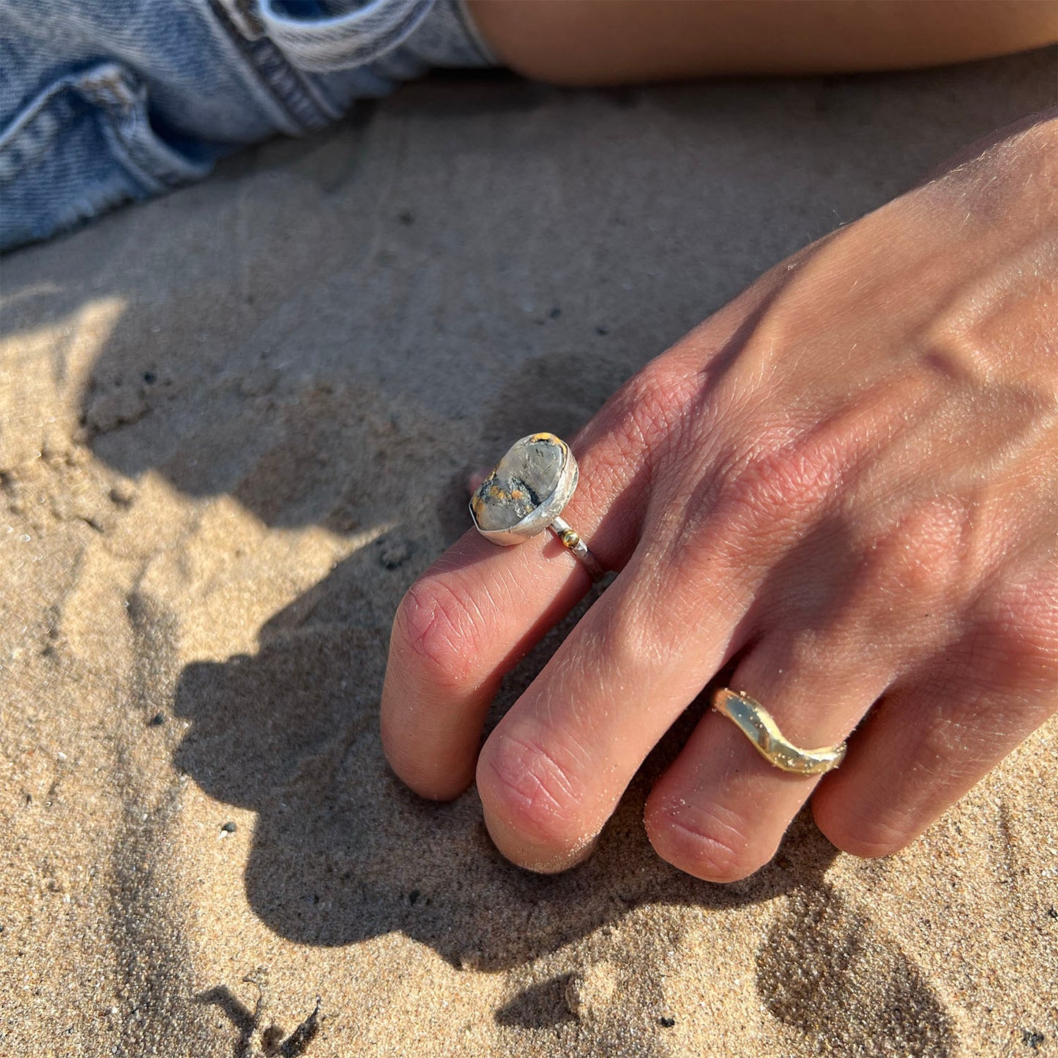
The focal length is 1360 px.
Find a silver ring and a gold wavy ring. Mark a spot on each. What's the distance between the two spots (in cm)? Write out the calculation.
Silver ring: at (531, 497), depth ≈ 19.1 cm
Gold wavy ring: at (774, 736), depth ≈ 17.9 cm
Gap across the image ≈ 4.5 cm
Depth gap = 19.1 - 17.9 = 1.2 cm
Straight-line distance = sqrt(gap across the image^2 + depth gap^2) = sqrt(4.5^2 + 1.2^2) = 4.7 cm
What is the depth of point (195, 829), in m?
0.198
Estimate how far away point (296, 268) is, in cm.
25.4
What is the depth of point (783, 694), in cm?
18.1
